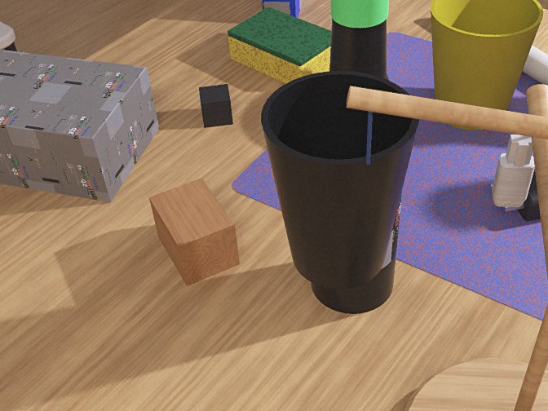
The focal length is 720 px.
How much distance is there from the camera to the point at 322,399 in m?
0.46

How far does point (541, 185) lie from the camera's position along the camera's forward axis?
1.111ft

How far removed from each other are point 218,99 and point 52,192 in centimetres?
16.7

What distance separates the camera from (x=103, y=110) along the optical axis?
58.3cm

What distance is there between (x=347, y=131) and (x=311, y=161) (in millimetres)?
65

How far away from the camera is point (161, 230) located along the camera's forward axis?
547 mm

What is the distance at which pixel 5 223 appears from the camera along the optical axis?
592mm

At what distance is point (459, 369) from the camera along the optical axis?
17.73 inches

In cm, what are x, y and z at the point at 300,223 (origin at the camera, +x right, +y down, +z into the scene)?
(1.2, 0.8, 31.6)

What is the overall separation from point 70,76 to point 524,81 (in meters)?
0.42

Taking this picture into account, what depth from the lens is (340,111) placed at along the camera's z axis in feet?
1.10

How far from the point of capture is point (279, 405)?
45.5 centimetres

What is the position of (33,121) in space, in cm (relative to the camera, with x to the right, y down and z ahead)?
(-19.1, -6.7, 57.8)

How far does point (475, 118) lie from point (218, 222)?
288 millimetres

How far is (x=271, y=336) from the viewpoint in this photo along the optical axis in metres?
0.49

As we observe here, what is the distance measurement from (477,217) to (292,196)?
0.993ft

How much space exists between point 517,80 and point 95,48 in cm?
222.2

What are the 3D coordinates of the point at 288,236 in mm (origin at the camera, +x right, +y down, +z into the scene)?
(7, 14, 339)
